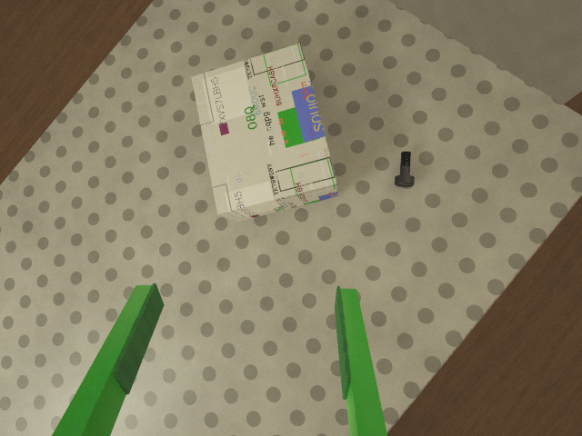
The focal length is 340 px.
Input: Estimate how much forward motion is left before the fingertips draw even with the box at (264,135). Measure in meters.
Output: 0.206 meters
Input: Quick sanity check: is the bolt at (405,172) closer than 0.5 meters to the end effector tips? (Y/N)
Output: Y
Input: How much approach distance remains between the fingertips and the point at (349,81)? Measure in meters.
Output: 0.300 meters
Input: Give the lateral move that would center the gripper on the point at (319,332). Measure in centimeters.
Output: right by 4.5 centimeters
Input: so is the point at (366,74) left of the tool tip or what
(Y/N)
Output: N
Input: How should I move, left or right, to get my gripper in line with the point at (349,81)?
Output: right
